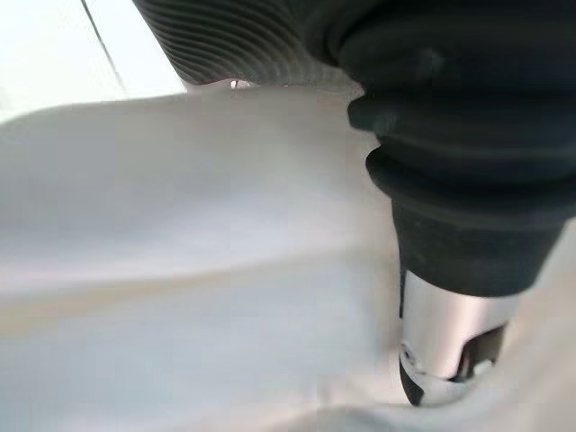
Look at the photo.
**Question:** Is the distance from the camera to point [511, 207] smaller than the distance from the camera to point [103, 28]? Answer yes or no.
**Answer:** yes

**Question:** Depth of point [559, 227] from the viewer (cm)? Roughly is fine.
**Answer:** around 6 centimeters

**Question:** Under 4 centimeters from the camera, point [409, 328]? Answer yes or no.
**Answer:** no

